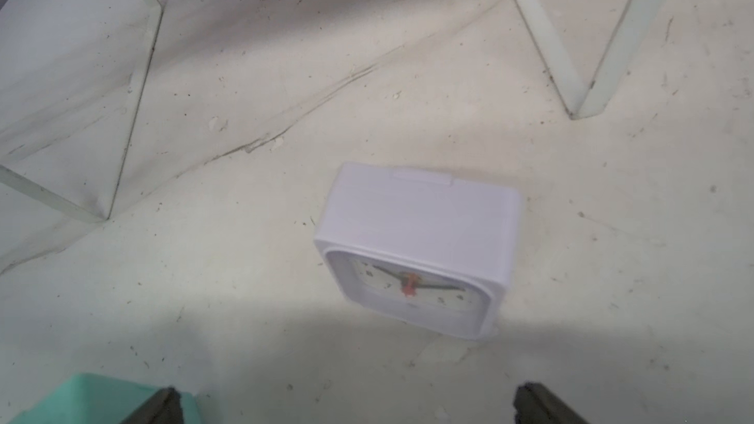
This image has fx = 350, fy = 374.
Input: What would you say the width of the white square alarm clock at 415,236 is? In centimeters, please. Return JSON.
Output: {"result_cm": 5.9}
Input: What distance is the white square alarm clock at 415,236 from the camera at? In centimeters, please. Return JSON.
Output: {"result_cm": 10.4}
